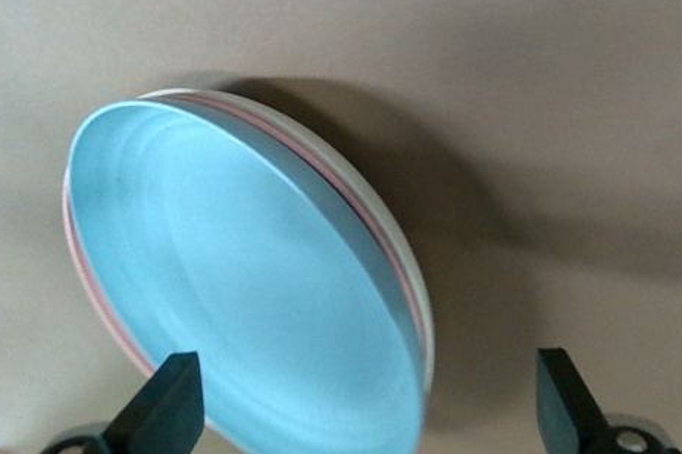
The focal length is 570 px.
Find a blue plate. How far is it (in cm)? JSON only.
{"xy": [224, 251], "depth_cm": 27.4}
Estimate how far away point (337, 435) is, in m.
0.27
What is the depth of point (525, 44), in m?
0.19
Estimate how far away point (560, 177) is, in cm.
20.1
